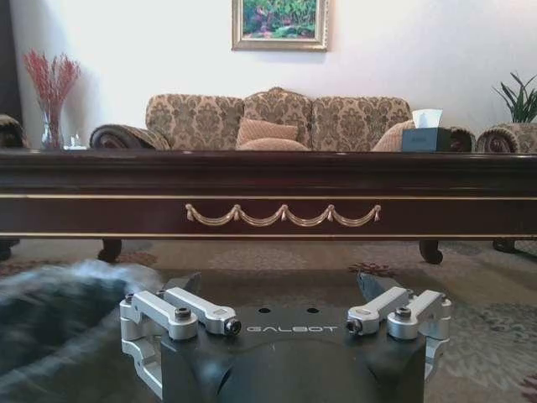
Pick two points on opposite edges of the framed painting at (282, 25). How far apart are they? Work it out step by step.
True size ≈ 79.1 cm
Edge pixels: (232, 25), (327, 25)
Size in the image = 327 - 232 = 95 px
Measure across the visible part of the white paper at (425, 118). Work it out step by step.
True size ≈ 9.1 cm
Edge pixels: (413, 118), (440, 118)
Size in the image = 440 - 413 = 27 px
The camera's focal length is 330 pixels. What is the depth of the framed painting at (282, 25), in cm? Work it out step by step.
Depth = focal length · true size / size in the image = 330 · 79.1 / 95 = 274.8 cm
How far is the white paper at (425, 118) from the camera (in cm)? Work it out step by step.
Depth = focal length · true size / size in the image = 330 · 9.1 / 27 = 111.2 cm
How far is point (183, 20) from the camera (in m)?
2.725
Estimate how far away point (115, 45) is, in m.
2.750
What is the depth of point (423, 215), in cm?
78.3
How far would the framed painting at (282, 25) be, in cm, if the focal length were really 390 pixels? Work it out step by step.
Depth = focal length · true size / size in the image = 390 · 79.1 / 95 = 324.7 cm
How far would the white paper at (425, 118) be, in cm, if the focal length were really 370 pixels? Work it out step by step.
Depth = focal length · true size / size in the image = 370 · 9.1 / 27 = 124.7 cm
